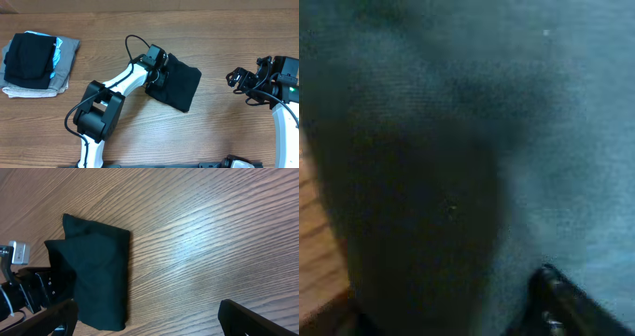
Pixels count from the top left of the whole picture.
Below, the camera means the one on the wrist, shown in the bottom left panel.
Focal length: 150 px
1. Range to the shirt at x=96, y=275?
~30.3 cm.
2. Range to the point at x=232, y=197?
~23.3 cm.
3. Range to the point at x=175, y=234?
~26.8 cm.
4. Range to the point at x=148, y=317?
~29.2 cm.
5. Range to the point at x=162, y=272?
~27.9 cm.
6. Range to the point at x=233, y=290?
~23.3 cm.
